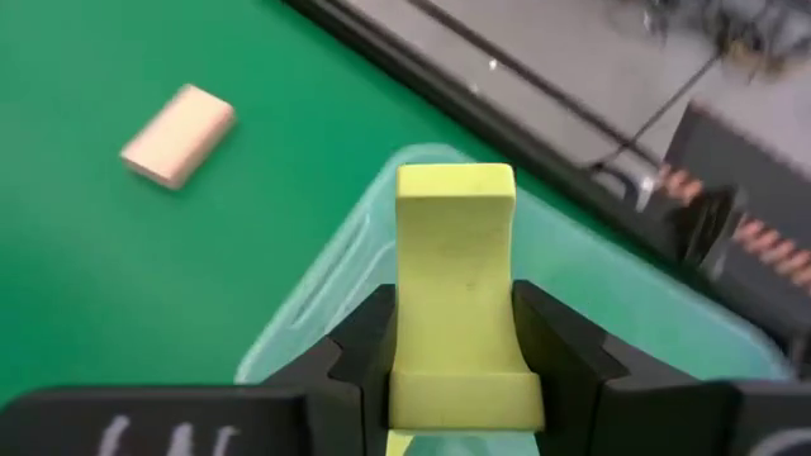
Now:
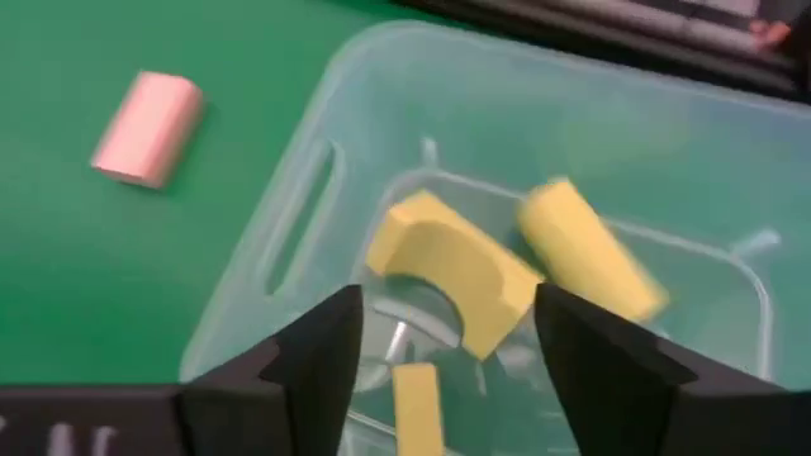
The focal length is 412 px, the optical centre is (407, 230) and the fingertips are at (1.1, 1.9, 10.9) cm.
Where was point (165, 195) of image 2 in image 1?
[179, 196]
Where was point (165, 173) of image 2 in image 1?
[186, 178]
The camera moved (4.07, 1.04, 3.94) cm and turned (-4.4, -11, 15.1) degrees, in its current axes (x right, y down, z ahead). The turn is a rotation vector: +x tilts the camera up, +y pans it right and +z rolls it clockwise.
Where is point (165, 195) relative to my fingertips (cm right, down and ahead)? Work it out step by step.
Same point in image 1: (179, 196)
Lens distortion: small
Without the rotation = (179, 196) rotated by (4.4, 11, -15.1) degrees = (267, 215)
Disparity in x = 267 - 165 = 102 px
Pixels from centre = 267 - 407 = -140 px
Depth = (focal length * move right - pixels from centre * move ahead) / disparity = (412 * 4.07 - (-140) * 3.94) / 102 = (1676.84 - (-551.6)) / 102 = 2228.44 / 102 = 21.8 cm
Right of the camera = (x - centre x) * depth / focal length = (165 - 407) * 21.8 / 412 = -12.8 cm
Down from the camera = (y - centre y) * depth / focal length = (195 - 230) * 21.8 / 412 = -1.9 cm
Offset = (right, down, depth) - fingertips = (-12.8, -1.9, 21.8) - (1.1, 1.9, 10.9) = (-13.9, -3.8, 10.9) cm
Is that point where the fingertips would close? no
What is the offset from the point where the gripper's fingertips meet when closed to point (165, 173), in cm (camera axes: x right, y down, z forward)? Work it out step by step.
Same point in image 1: (186, 178)
Lens distortion: small
Without the rotation = (186, 178) rotated by (4.4, 11, -15.1) degrees = (268, 197)
Disparity in x = 268 - 165 = 103 px
Pixels from centre = 268 - 407 = -139 px
Depth = (focal length * move right - pixels from centre * move ahead) / disparity = (412 * 4.07 - (-139) * 3.94) / 103 = (1676.84 - (-547.66)) / 103 = 2224.5 / 103 = 21.6 cm
Right of the camera ≈ -12.8 cm
Down from the camera ≈ -3.0 cm
Offset = (right, down, depth) - fingertips = (-12.8, -3.0, 21.6) - (1.1, 1.9, 10.9) = (-13.9, -4.9, 10.7) cm
Is that point where the fingertips would close? no
